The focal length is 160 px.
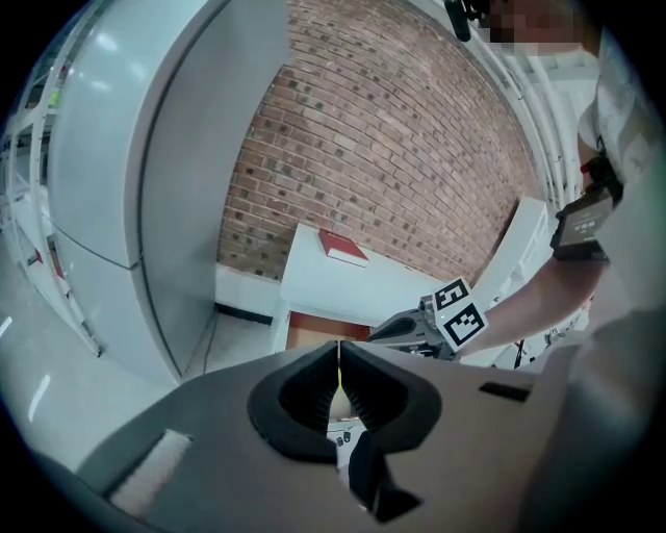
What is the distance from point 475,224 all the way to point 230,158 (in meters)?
1.69

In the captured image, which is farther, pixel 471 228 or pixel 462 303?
pixel 471 228

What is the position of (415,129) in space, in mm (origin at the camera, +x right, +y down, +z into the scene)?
(448, -758, 669)

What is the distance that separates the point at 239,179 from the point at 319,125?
470 millimetres

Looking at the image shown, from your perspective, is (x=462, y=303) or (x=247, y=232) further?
(x=247, y=232)

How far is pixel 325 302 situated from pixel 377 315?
0.453ft

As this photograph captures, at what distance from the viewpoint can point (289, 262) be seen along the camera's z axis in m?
0.40

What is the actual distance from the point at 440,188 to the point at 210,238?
1336 millimetres

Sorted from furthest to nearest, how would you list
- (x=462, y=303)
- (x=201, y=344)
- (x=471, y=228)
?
1. (x=471, y=228)
2. (x=201, y=344)
3. (x=462, y=303)

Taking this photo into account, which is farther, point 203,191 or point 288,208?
point 288,208

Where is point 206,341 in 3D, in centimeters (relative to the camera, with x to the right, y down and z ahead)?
(-74.9, 45.4, 69.7)

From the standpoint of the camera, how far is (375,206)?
33.40 inches

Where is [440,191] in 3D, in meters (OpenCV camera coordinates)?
(0.682, -0.475, 0.864)

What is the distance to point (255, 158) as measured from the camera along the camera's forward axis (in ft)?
2.04

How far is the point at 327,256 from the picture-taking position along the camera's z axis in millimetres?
556

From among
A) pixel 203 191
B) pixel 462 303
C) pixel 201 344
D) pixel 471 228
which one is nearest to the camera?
pixel 462 303

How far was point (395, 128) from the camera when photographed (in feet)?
2.16

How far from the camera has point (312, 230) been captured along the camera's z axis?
0.78 meters

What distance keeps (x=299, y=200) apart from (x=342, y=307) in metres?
0.63

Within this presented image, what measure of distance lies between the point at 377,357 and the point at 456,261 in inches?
59.49

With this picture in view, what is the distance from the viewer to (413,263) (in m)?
1.09

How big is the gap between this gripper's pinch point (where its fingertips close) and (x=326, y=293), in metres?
0.25

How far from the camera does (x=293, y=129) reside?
0.60 meters

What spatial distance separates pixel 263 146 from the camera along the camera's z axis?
0.60 m

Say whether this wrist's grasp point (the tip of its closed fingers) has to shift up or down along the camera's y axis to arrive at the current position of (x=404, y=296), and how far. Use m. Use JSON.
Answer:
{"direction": "down", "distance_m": 0.071}

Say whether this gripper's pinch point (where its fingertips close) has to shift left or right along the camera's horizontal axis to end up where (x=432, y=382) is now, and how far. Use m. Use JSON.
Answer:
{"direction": "right", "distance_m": 0.031}

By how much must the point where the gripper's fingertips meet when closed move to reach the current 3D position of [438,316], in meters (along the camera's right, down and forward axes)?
(0.133, 0.020, 0.078)
